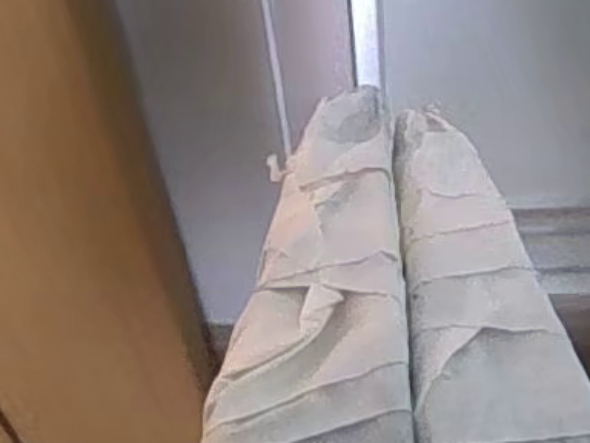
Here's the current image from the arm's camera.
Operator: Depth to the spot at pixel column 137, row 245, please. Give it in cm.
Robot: approx. 56 cm
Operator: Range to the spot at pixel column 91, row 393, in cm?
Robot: approx. 69 cm
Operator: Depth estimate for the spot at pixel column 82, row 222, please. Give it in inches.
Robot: approx. 22 in
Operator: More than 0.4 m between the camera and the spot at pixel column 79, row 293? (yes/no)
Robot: yes
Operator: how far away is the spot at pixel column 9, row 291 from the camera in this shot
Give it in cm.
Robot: approx. 60 cm
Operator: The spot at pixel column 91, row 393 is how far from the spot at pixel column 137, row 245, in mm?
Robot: approx. 173 mm
